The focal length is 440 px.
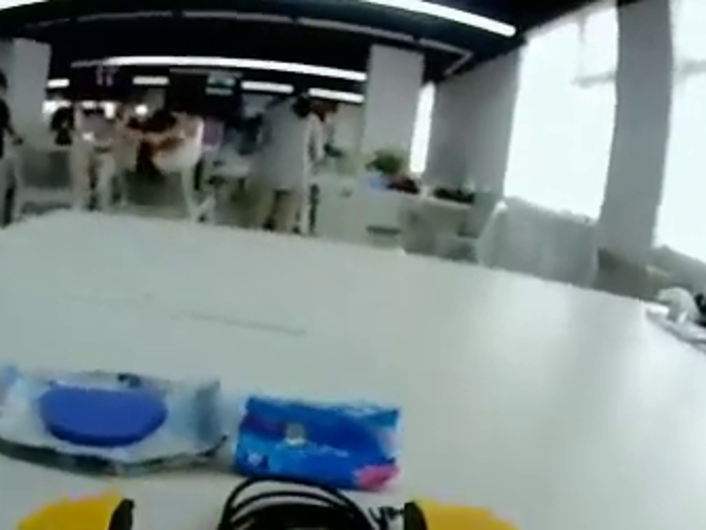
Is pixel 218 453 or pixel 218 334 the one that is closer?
pixel 218 453

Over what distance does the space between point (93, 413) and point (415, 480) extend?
0.867 ft

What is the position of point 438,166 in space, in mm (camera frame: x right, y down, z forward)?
(1268, -1405, 6231)

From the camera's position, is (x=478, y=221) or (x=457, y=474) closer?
(x=457, y=474)

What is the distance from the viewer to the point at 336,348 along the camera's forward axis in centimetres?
53.6

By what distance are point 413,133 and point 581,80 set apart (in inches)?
111.91

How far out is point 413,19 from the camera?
4691 mm

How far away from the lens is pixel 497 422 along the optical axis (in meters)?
0.43

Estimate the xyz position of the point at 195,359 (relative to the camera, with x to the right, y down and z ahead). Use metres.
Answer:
(-0.165, 0.101, 0.442)

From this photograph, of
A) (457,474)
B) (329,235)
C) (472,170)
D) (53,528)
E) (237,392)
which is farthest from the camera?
(472,170)

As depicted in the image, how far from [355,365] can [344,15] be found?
17.359 feet

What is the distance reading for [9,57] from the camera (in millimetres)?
3730

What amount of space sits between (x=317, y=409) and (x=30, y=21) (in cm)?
621.0

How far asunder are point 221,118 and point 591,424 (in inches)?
127.29

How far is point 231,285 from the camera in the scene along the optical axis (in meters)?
0.69

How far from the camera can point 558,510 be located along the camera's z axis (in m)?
0.31

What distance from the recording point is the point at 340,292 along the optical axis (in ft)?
2.50

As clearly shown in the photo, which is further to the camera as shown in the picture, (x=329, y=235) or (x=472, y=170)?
(x=472, y=170)

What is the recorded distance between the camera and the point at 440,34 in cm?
499.4

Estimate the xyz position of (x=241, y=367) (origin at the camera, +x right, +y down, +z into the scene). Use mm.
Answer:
(-114, 108, 445)

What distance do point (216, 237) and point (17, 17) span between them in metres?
5.44

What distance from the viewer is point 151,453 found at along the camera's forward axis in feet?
0.88

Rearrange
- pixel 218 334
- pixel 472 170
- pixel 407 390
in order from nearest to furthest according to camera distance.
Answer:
pixel 407 390 < pixel 218 334 < pixel 472 170
